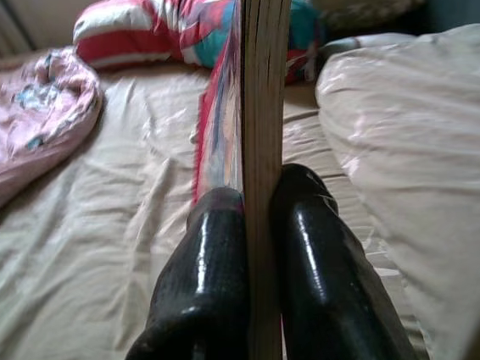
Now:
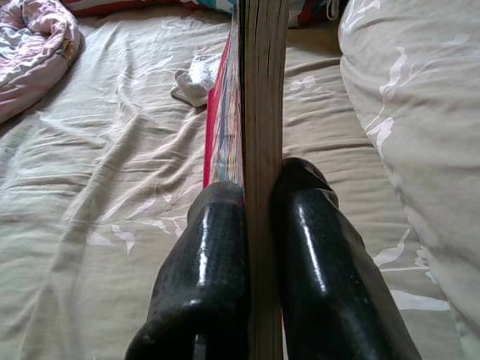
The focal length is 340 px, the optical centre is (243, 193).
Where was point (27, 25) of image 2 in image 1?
[53, 83]
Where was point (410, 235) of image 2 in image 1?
[374, 232]
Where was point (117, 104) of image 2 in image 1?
[147, 149]
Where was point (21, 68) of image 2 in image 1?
[66, 122]
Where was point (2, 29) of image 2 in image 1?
[31, 86]
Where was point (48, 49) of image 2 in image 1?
[84, 105]
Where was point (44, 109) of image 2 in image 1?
[85, 154]
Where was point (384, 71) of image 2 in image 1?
[351, 125]
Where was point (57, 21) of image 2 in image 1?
[87, 82]
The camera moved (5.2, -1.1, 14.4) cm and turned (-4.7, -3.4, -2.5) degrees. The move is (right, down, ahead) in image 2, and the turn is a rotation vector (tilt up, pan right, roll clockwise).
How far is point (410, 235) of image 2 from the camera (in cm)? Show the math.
In image 1: (374, 232)
Lens distortion: small
With the camera's turn undone = (374, 232) rotated by (4.7, 3.4, 2.5) degrees = (395, 211)
Shift in y = 211 - 235 = -24 px
Pixels from centre = 211 - 193 = 18 px
Depth = (focal length * move down - pixels from centre * move ahead) / shift = (340 * (-1.1) - 18 * 14.4) / (-24) = (-374 - 259.2) / (-24) = -633.2 / (-24) = 26.4 cm
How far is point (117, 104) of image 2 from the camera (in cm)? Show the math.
In image 1: (147, 149)
Lens distortion: small
With the camera's turn undone = (147, 149) rotated by (4.7, 3.4, 2.5) degrees = (170, 117)
Shift in x = 170 - 117 = 53 px
Pixels from centre = 170 - 243 = -73 px
Depth = (focal length * move right - pixels from centre * move ahead) / shift = (340 * 5.2 - (-73) * 14.4) / 53 = (1768 - (-1051.2)) / 53 = 2819.2 / 53 = 53.2 cm
